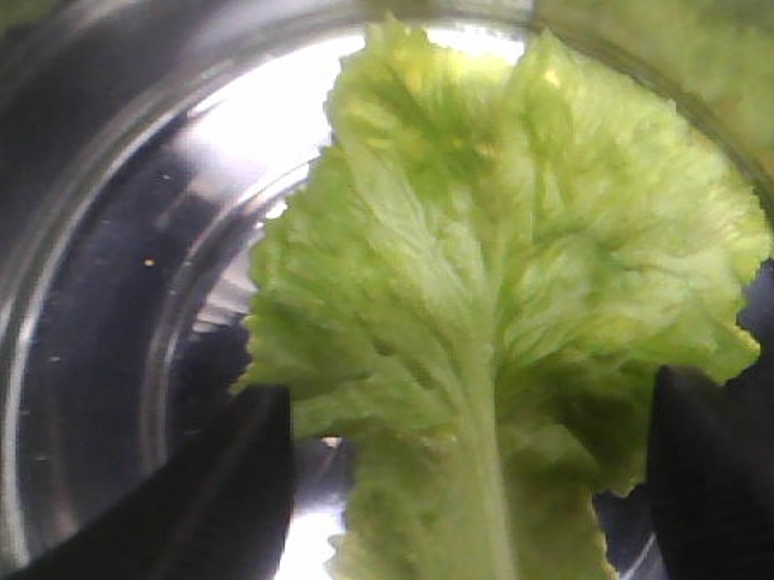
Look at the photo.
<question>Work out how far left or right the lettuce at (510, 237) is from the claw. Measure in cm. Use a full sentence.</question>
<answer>Compared with the fingertips, the lettuce at (510, 237) sits off to the side by 0.7cm to the right.</answer>
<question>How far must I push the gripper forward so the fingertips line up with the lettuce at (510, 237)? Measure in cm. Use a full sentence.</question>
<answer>In the gripper's forward direction, the gap from the tips to the lettuce at (510, 237) measures 1.8cm.</answer>
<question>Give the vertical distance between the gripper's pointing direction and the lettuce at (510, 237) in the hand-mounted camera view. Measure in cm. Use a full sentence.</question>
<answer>In the wrist view, the vertical jog that puts the tool tip in line with the lettuce at (510, 237) is 2.2cm up.</answer>
